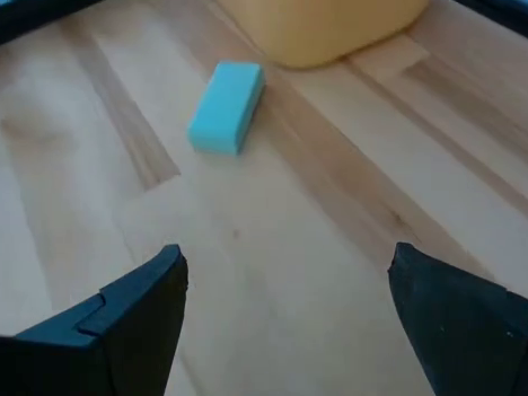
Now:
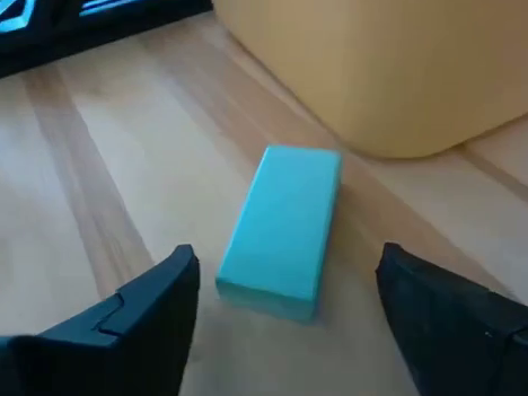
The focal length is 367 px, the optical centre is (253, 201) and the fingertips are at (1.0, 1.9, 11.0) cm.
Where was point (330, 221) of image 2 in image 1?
[252, 106]
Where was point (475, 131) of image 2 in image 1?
[354, 43]
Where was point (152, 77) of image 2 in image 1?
[147, 21]
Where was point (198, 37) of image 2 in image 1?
out of view
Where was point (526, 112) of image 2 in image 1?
[394, 31]
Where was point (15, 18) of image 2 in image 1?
out of view
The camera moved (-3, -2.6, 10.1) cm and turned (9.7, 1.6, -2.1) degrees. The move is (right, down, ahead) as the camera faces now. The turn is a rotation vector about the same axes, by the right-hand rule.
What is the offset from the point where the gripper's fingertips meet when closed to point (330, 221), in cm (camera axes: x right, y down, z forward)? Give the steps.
Match in image 1: (252, 106)
Lens distortion: small
Corrected for the turn = (252, 106) rotated by (-9.7, -1.6, 2.1) degrees = (244, 170)
Shift in x = 244 - 330 = -86 px
Pixels from centre = 244 - 253 = -9 px
Depth = (focal length * move right - pixels from centre * move ahead) / shift = (367 * (-3) - (-9) * 10.1) / (-86) = (-1101 - (-90.9)) / (-86) = -1010.1 / (-86) = 11.7 cm
Right of the camera = (x - centre x) * depth / focal length = (330 - 253) * 11.7 / 367 = 2.5 cm
Down from the camera = (y - centre y) * depth / focal length = (221 - 201) * 11.7 / 367 = 0.6 cm
Offset = (right, down, depth) - fingertips = (2.5, 0.6, 11.7) - (1.0, 1.9, 11.0) = (1.5, -1.3, 0.7) cm
Is that point where the fingertips would close? maybe
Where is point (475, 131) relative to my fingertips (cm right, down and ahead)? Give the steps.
Match in image 1: (354, 43)
Lens distortion: small
Corrected for the turn = (354, 43) rotated by (-9.7, -1.6, 2.1) degrees = (342, 116)
Shift in x = 342 - 475 = -133 px
Pixels from centre = 342 - 253 = 89 px
Depth = (focal length * move right - pixels from centre * move ahead) / shift = (367 * (-3) - 89 * 10.1) / (-133) = (-1101 - 898.9) / (-133) = -1999.9 / (-133) = 15.0 cm
Right of the camera = (x - centre x) * depth / focal length = (475 - 253) * 15.0 / 367 = 9.1 cm
Down from the camera = (y - centre y) * depth / focal length = (131 - 201) * 15.0 / 367 = -2.9 cm
Offset = (right, down, depth) - fingertips = (9.1, -2.9, 15.0) - (1.0, 1.9, 11.0) = (8.1, -4.8, 4.0) cm
Is that point where the fingertips would close? no
